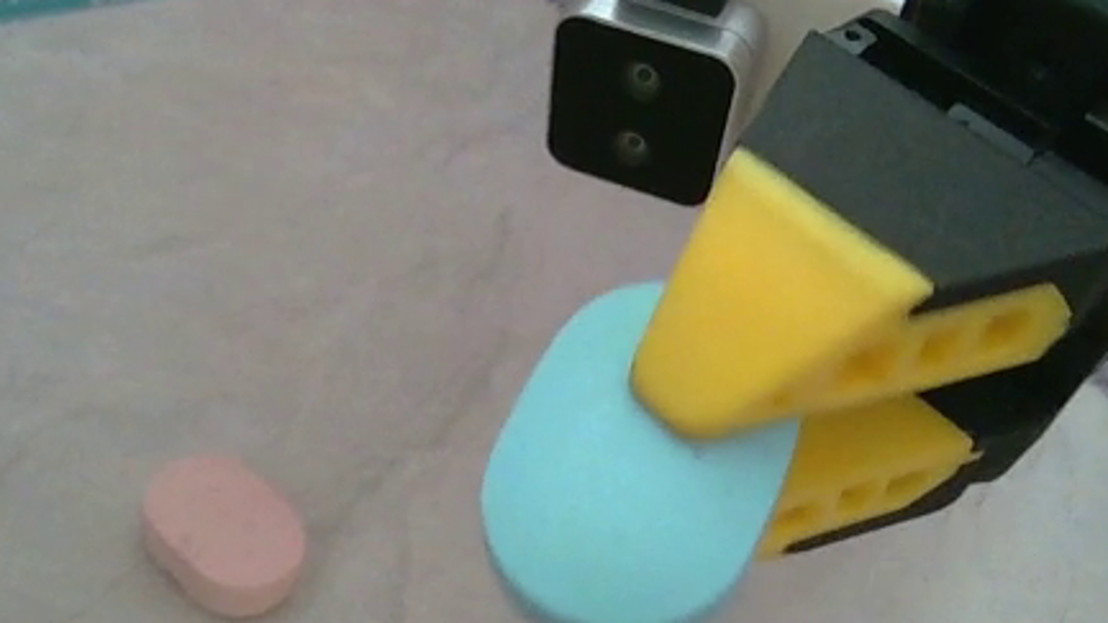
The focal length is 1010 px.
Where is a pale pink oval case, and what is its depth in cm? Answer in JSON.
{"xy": [226, 537], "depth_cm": 32.8}
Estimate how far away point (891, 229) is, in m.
0.135
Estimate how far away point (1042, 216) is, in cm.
13.7
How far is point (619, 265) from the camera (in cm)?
55.4
